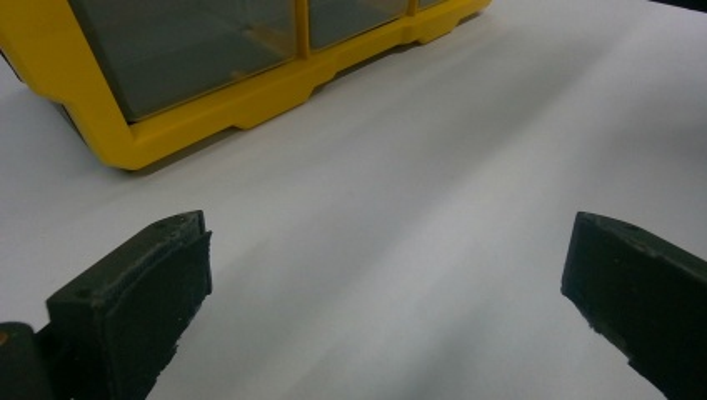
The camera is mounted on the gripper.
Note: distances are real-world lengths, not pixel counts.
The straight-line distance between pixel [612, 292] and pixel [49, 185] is 24.3cm.
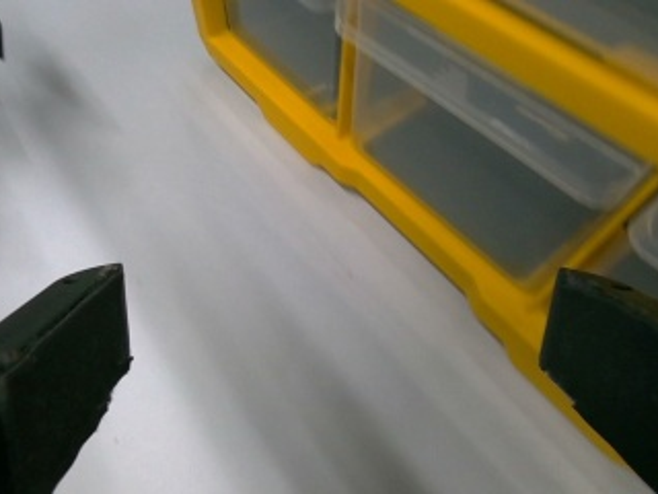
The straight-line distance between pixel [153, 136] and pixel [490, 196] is 19.5cm.
